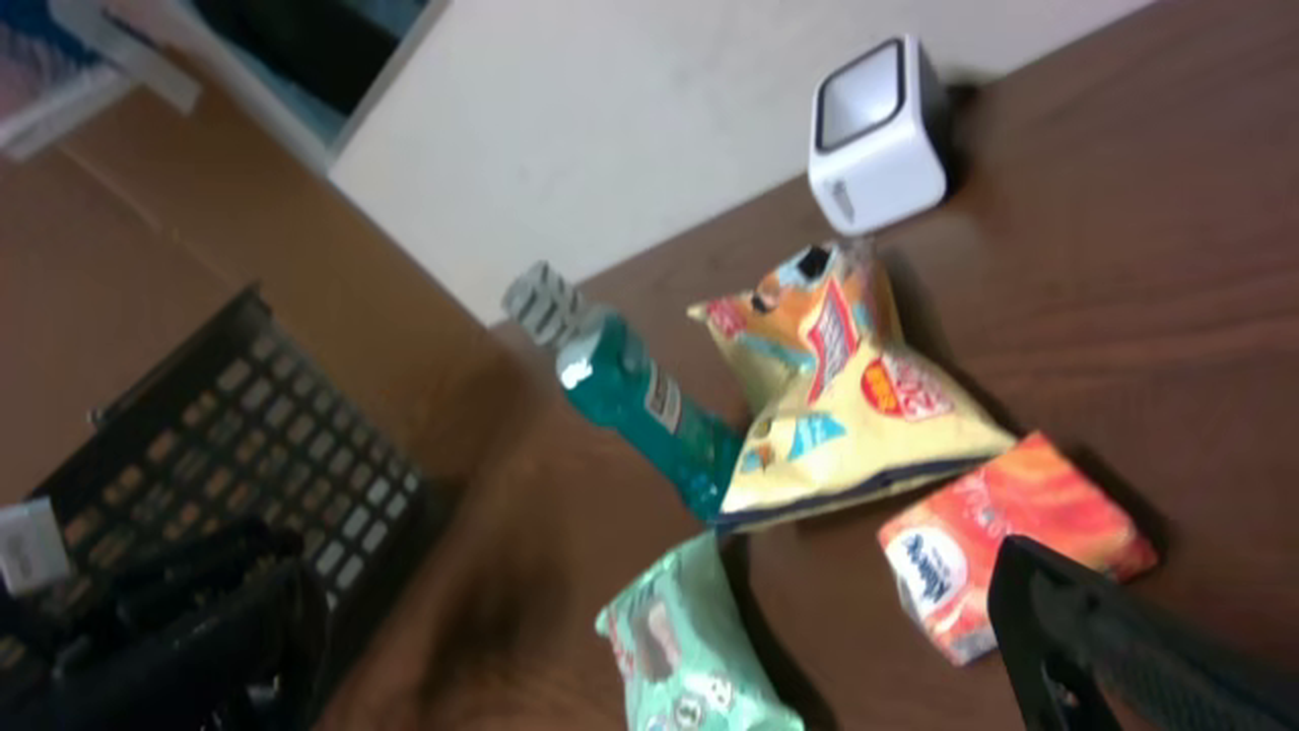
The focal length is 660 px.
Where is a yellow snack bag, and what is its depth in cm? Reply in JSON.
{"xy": [890, 433], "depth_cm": 27.8}
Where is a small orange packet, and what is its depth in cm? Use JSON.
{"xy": [1026, 496], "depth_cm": 22.7}
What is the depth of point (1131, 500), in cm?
23.0
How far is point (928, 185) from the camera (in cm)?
43.4
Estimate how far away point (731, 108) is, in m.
0.637
